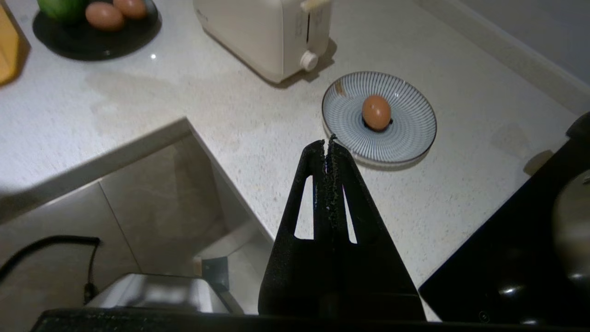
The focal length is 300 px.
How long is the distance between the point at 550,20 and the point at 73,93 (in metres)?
0.82

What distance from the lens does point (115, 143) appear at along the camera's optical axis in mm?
423

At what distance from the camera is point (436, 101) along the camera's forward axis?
52.2 centimetres

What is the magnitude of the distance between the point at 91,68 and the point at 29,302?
0.99m

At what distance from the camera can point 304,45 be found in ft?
1.50

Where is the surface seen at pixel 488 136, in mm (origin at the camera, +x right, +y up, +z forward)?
(321, 52, 492)

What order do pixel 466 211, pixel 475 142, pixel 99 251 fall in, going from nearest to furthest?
pixel 466 211
pixel 475 142
pixel 99 251

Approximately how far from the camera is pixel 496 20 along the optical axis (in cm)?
59.4

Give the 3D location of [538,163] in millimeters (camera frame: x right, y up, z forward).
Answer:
(389, 8, 472)

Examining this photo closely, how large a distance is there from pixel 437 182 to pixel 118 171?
0.48m

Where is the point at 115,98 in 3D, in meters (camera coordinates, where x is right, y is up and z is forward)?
(-0.281, 0.108, 0.461)

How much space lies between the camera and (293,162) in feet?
1.43

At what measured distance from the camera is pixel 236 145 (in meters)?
0.44

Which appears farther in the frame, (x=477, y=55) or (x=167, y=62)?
(x=477, y=55)

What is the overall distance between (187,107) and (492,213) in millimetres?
479

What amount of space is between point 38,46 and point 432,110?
664mm

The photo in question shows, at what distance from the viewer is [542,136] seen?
0.50 metres

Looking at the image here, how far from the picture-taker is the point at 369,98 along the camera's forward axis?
0.45 meters

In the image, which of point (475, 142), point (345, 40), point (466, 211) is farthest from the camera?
point (345, 40)

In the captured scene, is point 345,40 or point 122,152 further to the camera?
point 345,40

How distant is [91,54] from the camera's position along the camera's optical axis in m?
0.49

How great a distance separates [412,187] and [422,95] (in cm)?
15.8

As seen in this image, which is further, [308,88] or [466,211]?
[308,88]
